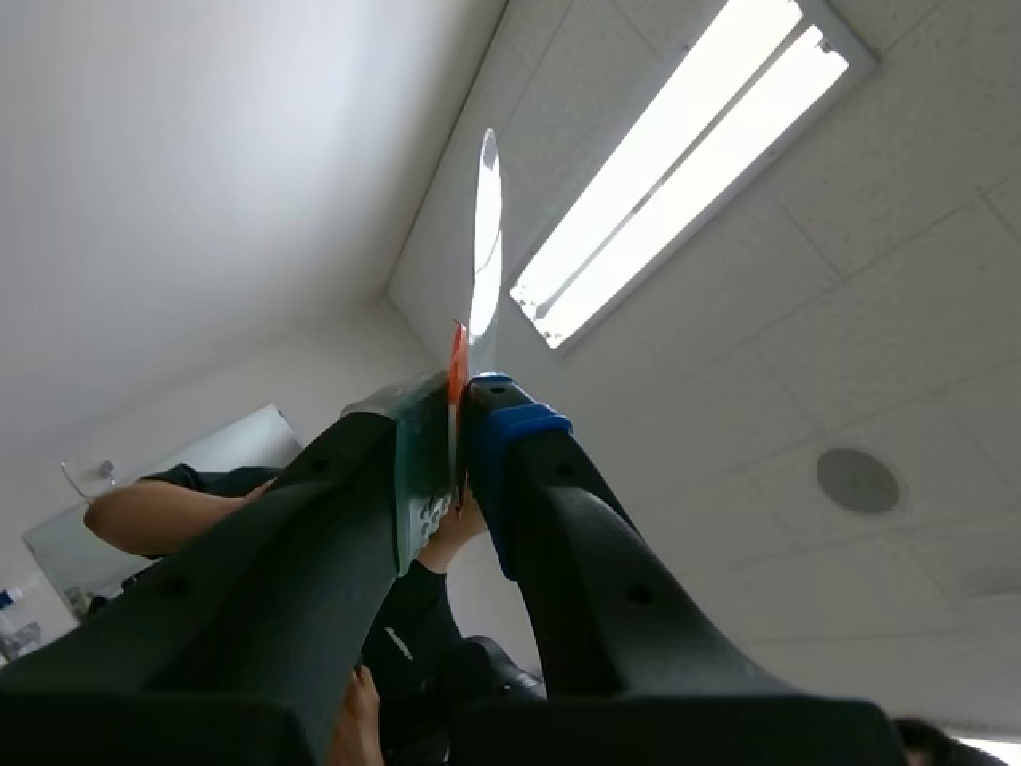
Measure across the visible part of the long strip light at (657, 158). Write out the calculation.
Actual size ≈ 21.9 cm
Edge pixels: (631, 131), (705, 206)
Apparent size = √((705 - 631)² + (206 - 131)²) = 105 px
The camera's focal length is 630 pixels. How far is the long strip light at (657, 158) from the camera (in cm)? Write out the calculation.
Distance = focal length · actual size / apparent size = 630 · 21.9 / 105 = 131.4 cm
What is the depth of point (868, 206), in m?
1.076
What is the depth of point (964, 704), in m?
1.547
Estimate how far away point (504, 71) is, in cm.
148.1
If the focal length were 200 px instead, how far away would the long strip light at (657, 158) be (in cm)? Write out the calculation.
Distance = focal length · actual size / apparent size = 200 · 21.9 / 105 = 41.7 cm
